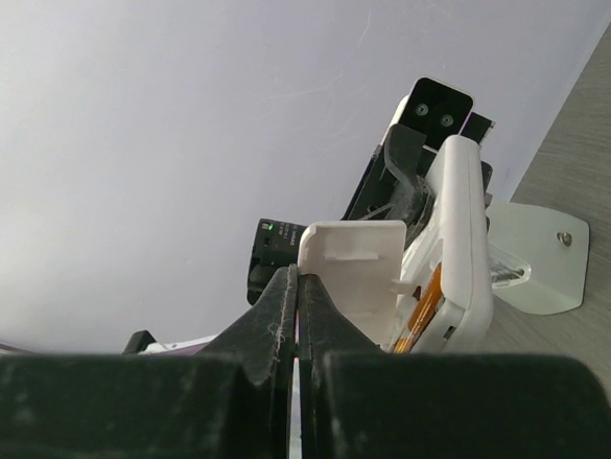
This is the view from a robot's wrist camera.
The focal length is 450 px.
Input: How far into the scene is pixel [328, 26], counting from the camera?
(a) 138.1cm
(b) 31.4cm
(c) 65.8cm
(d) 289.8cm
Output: (c) 65.8cm
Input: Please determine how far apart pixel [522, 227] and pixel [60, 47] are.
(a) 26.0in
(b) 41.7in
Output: (a) 26.0in
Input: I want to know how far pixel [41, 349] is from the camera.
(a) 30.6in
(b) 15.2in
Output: (a) 30.6in
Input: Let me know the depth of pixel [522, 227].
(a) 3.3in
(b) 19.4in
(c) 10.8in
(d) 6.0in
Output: (b) 19.4in
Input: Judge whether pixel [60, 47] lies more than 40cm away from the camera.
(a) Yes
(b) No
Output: (a) Yes
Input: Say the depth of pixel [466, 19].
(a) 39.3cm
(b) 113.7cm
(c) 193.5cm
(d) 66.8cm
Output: (d) 66.8cm
